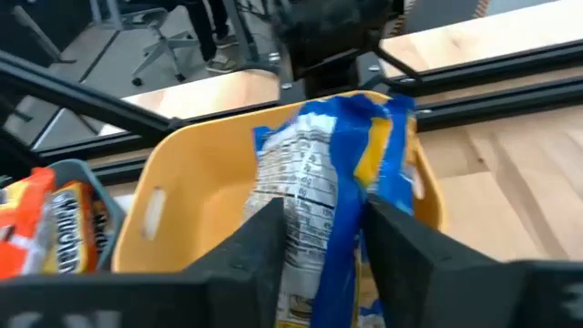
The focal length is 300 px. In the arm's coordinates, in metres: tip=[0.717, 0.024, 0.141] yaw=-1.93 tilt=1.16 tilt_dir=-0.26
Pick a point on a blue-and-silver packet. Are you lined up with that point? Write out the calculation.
Blue-and-silver packet: at (332, 172)
Going straight down, the gripper lands at: (319, 214)
Gap right in the picture ~ 0.008 m
Gap up in the picture ~ 0.002 m
Picture right, in the arm's axes = (cos(yaw), sin(yaw)) = (cos(-1.93), sin(-1.93)) = (-0.352, -0.936)
Picture up, in the arm's axes = (-sin(yaw), cos(yaw)) = (0.936, -0.352)
Move = gap right * picture right + gap up * picture up = 0.008 * (-0.352, -0.936) + 0.002 * (0.936, -0.352) = (-0.001, -0.008) m
Target = tip + move = (0.717, 0.024) + (-0.001, -0.008) = (0.716, 0.016) m
Distance to move = sqrt((-0.001)**2 + (-0.008)**2) = 0.008 m
Lined up (within 0.02 m)? 0.008 < 0.02, so yes
